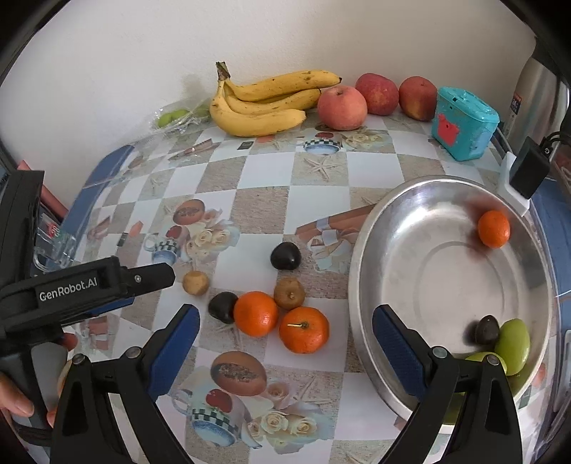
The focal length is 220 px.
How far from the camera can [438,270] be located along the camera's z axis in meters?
0.17

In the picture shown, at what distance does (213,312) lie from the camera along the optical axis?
0.18 m

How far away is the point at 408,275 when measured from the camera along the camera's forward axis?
0.561 ft

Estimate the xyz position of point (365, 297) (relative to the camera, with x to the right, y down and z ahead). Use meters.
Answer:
(0.060, 0.039, 0.152)

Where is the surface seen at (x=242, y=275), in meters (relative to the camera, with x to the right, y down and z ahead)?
(-0.041, 0.029, 0.207)

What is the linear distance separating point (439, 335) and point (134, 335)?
1.029 ft

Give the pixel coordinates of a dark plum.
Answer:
(487, 330)

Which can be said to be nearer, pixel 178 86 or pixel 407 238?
pixel 407 238

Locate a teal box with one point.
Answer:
[464, 123]

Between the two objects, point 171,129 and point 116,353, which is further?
point 171,129

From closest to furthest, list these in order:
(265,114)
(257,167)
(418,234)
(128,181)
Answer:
(418,234) < (257,167) < (265,114) < (128,181)

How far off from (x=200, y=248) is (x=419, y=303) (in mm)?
228

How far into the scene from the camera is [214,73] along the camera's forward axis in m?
0.33

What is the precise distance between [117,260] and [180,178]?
0.833 feet

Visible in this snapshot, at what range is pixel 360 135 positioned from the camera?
266 mm

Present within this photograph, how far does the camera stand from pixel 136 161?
1.302 feet

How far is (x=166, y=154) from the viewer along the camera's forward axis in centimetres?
36.7

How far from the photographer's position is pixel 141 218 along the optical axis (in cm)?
28.5

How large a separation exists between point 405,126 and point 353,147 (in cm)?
11.5

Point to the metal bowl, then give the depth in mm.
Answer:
(393, 221), 178 mm

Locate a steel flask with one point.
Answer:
(535, 96)
